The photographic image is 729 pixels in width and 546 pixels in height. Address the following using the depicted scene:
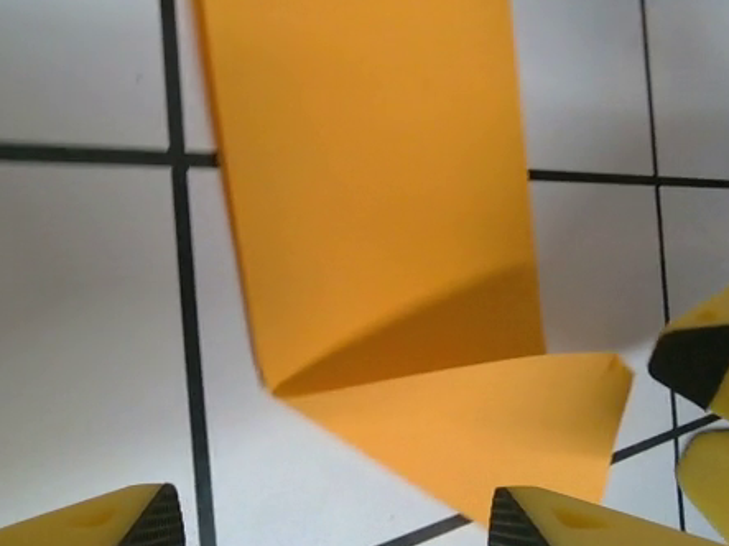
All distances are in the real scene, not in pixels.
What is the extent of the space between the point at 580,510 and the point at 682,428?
0.213 metres

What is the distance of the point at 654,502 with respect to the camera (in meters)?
0.252

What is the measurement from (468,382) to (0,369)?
0.392ft

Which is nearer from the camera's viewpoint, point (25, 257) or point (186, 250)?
point (25, 257)

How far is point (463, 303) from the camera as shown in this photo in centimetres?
19.2

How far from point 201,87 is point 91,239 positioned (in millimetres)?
42

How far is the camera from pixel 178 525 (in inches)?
3.61

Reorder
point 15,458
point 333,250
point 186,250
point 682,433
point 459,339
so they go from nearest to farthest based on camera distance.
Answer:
point 15,458 → point 186,250 → point 333,250 → point 459,339 → point 682,433

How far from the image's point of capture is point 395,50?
180 mm

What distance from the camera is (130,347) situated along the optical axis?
13.1 cm

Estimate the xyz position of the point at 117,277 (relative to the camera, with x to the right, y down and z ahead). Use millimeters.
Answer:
(-50, 1, 130)

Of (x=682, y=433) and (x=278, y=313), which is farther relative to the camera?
(x=682, y=433)

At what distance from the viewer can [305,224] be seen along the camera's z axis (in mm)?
159

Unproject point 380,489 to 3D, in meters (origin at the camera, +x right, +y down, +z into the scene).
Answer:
(0.004, 0.056, 0.170)

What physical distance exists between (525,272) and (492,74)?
2.46 inches

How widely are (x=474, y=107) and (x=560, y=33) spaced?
5.6 cm

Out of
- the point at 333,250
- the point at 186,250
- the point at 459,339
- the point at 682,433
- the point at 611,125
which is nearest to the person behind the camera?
the point at 186,250

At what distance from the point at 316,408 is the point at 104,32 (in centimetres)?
9.7

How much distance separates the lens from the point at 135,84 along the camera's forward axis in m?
0.134

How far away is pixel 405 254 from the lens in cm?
17.9

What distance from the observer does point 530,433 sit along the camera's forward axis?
0.648 ft

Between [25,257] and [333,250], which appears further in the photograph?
[333,250]

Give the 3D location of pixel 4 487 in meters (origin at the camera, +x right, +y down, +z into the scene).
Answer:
(-0.066, 0.040, 0.115)
